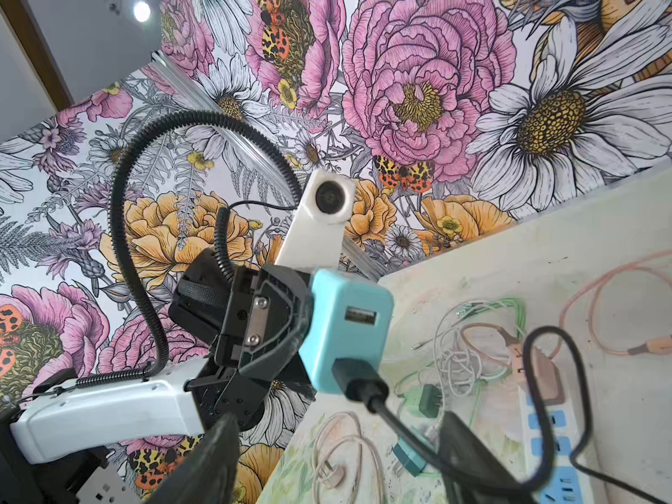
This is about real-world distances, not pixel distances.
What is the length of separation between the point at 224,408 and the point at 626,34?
0.625 meters

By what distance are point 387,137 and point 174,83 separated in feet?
2.245

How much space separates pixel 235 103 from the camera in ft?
2.818

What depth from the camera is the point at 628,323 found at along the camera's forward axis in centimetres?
30.4

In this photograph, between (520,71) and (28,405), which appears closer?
(28,405)

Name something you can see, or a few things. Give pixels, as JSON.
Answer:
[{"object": "black plug", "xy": [355, 381]}]

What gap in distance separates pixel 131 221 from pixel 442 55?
31.13 inches

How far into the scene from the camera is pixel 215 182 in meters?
0.867

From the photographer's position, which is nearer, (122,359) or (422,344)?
(422,344)

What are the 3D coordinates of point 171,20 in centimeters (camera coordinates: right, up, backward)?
(-43.4, 56.9, -77.9)

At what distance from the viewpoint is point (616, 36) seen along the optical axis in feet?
1.249

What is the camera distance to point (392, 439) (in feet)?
1.478

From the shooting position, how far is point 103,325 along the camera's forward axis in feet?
2.153

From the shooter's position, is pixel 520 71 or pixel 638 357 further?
pixel 520 71

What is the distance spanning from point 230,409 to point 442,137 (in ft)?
1.914

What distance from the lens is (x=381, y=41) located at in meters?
0.540

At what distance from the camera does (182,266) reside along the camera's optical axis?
76.6cm

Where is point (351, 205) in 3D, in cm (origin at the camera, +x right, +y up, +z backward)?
(1.2, 3.1, -20.9)
